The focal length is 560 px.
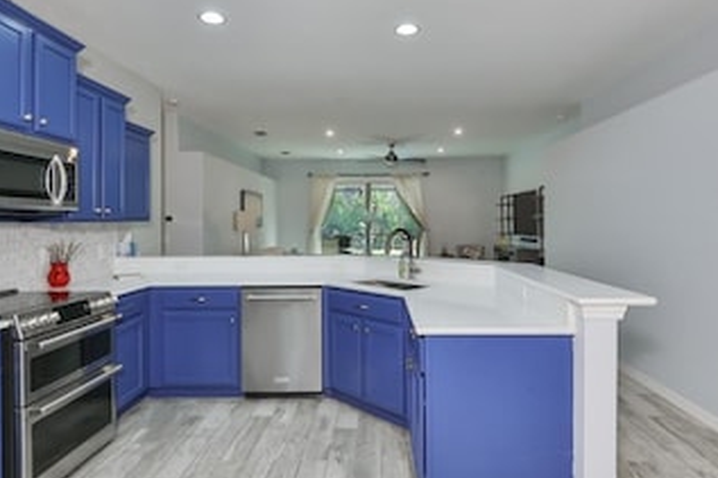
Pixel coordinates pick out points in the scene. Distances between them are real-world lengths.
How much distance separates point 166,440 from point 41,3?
9.11ft

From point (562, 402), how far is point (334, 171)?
30.7ft

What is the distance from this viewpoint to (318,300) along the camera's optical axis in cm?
432

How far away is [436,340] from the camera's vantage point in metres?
2.51

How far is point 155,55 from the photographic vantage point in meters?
4.24

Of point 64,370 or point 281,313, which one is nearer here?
point 64,370

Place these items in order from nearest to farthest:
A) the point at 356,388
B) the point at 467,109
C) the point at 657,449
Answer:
the point at 657,449
the point at 356,388
the point at 467,109

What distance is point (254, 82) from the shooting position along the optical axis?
16.5 ft

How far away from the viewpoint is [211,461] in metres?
3.23

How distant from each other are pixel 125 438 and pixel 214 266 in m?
1.65

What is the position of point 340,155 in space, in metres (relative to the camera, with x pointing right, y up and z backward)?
(-0.37, 1.69, -10.78)

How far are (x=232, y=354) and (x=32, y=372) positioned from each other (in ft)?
5.81

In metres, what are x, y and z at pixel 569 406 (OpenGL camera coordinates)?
(0.88, -0.69, -2.49)

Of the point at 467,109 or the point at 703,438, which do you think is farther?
the point at 467,109

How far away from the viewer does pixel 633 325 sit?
4.79m

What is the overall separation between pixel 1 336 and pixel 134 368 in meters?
1.58

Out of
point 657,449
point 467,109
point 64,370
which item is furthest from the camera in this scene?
point 467,109

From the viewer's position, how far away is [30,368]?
8.63 ft

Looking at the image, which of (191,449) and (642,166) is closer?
(191,449)

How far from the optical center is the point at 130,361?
398cm

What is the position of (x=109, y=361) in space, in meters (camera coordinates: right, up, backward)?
(-1.50, -0.71, -3.40)

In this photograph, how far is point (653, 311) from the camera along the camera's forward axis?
448 cm

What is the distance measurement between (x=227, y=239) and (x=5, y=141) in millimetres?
4656
